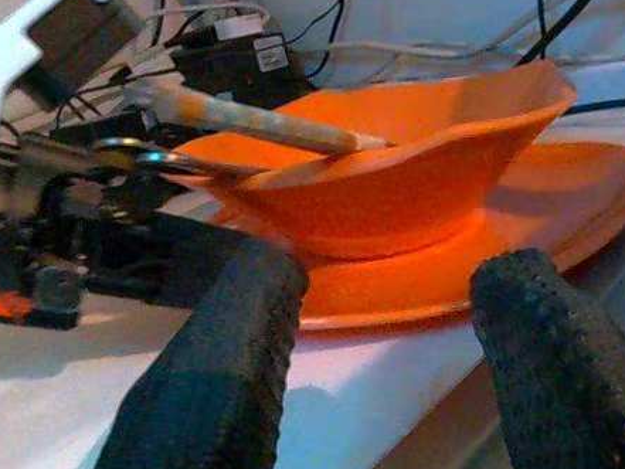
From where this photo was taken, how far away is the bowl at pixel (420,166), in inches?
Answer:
7.8 inches
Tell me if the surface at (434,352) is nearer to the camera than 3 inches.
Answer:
no
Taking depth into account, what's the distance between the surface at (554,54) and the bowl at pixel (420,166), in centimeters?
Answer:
30.5 centimeters
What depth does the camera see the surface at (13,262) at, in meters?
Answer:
0.195 meters
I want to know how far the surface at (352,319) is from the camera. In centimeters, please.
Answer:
19.8 centimeters
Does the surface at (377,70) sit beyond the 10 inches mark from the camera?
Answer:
yes
